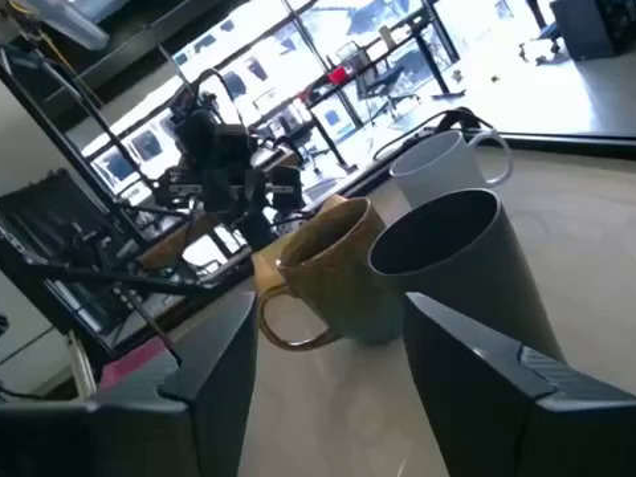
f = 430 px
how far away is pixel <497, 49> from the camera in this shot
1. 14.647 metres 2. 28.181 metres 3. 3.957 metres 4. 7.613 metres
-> 3.
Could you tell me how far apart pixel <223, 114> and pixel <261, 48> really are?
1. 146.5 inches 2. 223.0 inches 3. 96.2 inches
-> 1.
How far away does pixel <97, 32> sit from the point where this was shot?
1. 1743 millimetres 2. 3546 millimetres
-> 2.
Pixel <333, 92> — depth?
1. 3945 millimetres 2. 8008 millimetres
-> 1.
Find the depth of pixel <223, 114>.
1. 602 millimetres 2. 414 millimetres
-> 1.
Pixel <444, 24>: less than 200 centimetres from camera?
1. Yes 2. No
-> 2.
